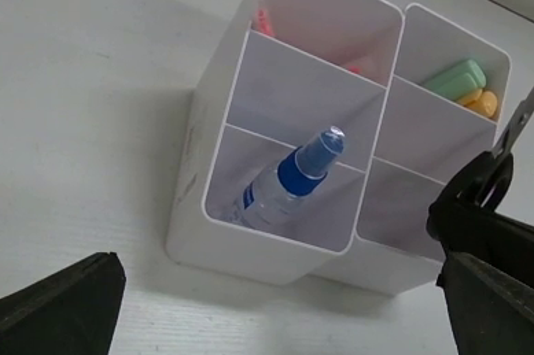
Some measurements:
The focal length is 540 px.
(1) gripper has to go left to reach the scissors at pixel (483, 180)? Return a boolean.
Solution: False
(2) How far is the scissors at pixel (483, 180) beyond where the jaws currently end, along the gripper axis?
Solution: 11.9 centimetres.
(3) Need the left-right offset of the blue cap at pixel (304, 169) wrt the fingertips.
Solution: Right by 0.7 centimetres.
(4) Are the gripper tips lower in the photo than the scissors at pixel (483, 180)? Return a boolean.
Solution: True.
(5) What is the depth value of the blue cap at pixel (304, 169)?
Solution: 27.2 centimetres.
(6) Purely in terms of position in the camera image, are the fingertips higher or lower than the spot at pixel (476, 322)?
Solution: Higher.
